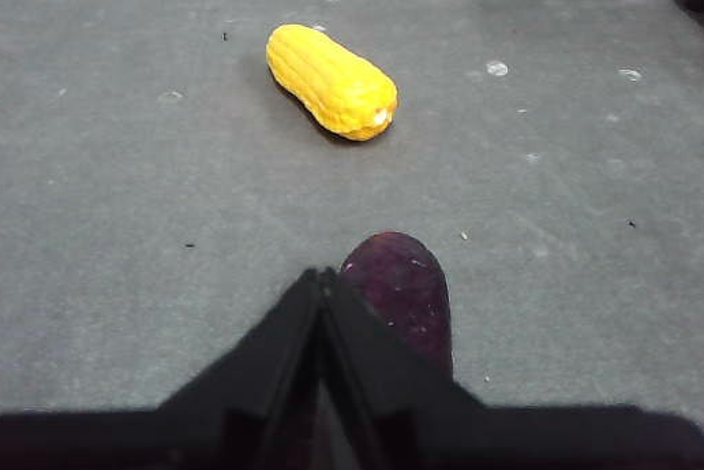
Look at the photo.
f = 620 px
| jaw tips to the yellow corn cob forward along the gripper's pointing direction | 239 mm |
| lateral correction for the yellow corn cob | right |
